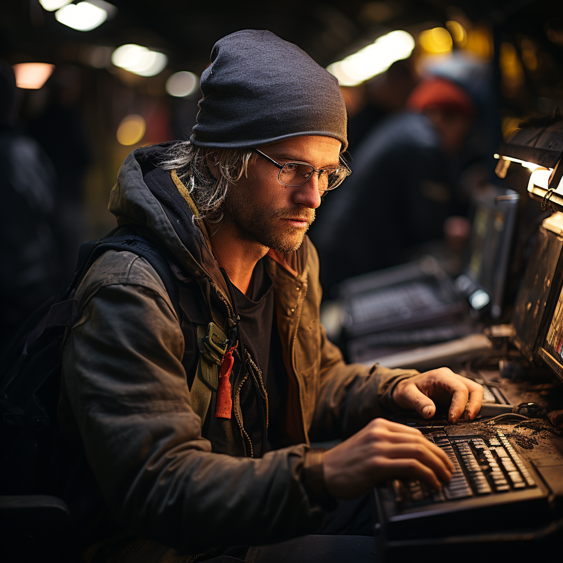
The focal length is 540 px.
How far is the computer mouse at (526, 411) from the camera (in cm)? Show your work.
Edges: (513, 407), (545, 415)
Actual size ≈ 9.0 cm
Size in pixels = √((545 - 513)² + (415 - 407)²) = 33 px
Distance = focal length × actual size / size in pixels = 540 × 9.0 / 33 = 147.3 cm
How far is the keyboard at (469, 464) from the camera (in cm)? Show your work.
Edges: (392, 484), (524, 464)
Actual size ≈ 27.4 cm
Size in pixels = √((524 - 392)² + (484 - 464)²) = 134 px
Distance = focal length × actual size / size in pixels = 540 × 27.4 / 134 = 110.4 cm
